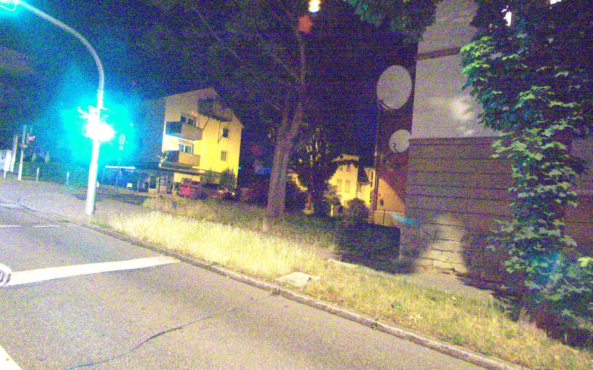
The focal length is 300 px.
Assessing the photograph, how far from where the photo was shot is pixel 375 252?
27.6 feet

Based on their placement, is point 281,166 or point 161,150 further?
point 161,150

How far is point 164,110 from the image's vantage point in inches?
1154

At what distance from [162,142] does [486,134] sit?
93.6 ft

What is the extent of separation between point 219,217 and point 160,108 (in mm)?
22915

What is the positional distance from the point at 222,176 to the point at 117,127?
42.2 feet

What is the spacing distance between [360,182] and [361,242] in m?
34.3

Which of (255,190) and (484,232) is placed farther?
(255,190)

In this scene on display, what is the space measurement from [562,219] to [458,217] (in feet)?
9.56

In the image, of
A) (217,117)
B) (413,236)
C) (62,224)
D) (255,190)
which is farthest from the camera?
(217,117)

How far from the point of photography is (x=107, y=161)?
113 ft

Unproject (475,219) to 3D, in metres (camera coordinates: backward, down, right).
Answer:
(-6.57, 0.56, 3.83)

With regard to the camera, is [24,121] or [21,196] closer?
[21,196]

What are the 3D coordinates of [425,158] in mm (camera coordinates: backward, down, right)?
(-7181, -783, 3017)

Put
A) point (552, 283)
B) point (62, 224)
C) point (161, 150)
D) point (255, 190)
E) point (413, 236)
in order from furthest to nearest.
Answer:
point (161, 150) → point (255, 190) → point (62, 224) → point (413, 236) → point (552, 283)

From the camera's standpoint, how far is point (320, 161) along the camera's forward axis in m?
22.7

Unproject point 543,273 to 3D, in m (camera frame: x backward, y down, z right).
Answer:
(-3.71, 0.94, 2.99)

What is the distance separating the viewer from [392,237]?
12.4 m

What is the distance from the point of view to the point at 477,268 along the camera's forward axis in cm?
646

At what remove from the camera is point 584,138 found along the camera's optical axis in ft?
13.0

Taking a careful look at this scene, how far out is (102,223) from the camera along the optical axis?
774cm

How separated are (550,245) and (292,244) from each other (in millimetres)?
5659

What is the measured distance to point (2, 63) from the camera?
18538mm
